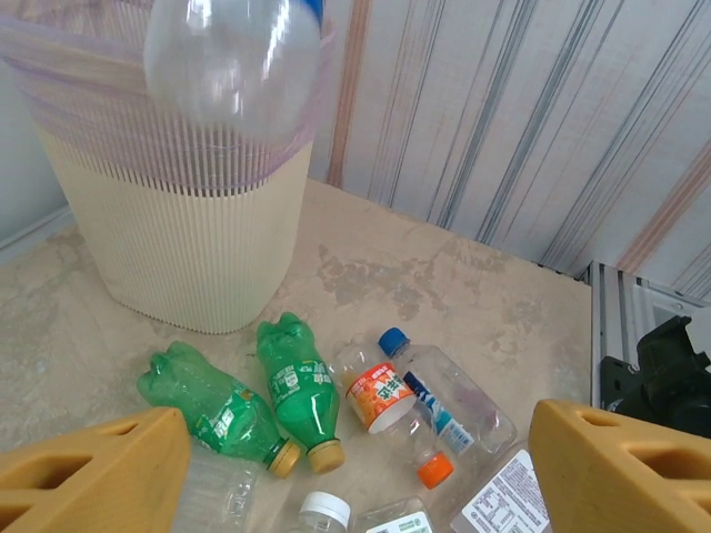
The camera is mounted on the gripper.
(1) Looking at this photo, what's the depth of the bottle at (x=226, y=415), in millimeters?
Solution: Approximately 372 millimeters.
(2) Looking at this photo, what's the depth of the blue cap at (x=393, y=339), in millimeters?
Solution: Approximately 479 millimeters.
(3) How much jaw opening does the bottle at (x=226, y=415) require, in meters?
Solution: 0.056 meters or so.
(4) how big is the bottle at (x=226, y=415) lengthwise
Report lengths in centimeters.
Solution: I'd guess 16.2 centimeters.
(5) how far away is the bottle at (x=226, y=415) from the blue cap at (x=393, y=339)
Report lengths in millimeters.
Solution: They're about 195 millimeters apart.
